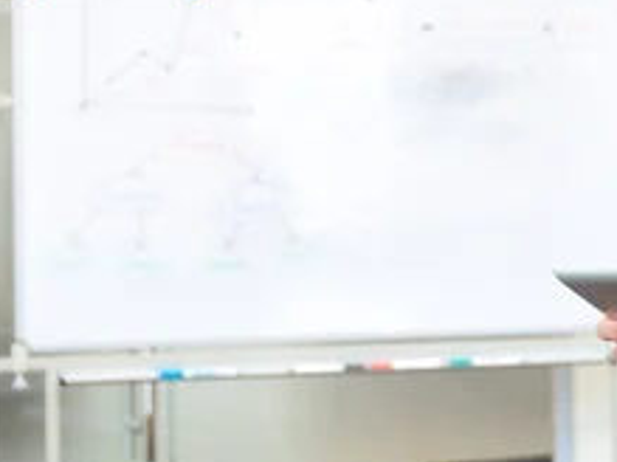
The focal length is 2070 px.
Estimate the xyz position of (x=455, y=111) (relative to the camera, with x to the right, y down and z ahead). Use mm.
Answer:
(269, -220, 3814)

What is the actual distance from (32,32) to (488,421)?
138cm

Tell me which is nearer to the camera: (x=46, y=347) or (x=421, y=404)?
(x=46, y=347)

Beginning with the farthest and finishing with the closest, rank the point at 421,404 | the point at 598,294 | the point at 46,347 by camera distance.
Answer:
the point at 421,404 → the point at 46,347 → the point at 598,294

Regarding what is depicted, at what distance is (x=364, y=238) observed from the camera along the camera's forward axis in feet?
12.3

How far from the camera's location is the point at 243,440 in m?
4.24

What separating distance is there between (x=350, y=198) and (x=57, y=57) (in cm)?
58

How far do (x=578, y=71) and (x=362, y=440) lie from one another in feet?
3.07

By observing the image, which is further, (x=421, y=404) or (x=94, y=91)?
(x=421, y=404)

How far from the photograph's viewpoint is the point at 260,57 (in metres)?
3.71

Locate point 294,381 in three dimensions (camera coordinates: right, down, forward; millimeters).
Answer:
(-27, 307, 4281)

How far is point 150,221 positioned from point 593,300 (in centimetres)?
197

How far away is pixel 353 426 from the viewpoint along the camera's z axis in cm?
429

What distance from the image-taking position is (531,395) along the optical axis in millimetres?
4410

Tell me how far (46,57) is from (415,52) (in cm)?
67

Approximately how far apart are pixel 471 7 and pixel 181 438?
107 centimetres

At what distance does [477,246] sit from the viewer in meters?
3.81

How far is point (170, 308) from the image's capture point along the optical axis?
3638 mm

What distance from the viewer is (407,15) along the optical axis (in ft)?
12.4

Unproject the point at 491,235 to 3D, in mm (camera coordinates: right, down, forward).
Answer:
(337, 9, 3815)

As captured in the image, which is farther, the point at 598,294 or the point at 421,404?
the point at 421,404

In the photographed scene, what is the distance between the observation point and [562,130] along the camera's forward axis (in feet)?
12.6

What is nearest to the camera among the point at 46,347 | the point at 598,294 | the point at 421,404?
the point at 598,294
